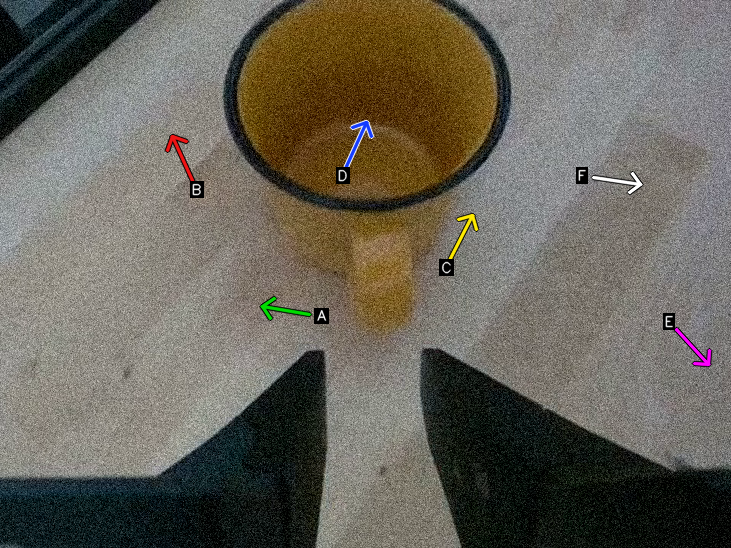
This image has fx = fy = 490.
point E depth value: 10 in
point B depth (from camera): 12 in
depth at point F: 12 in
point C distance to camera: 11 in
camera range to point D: 11 in
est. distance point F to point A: 9 in
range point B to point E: 13 in
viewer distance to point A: 10 in
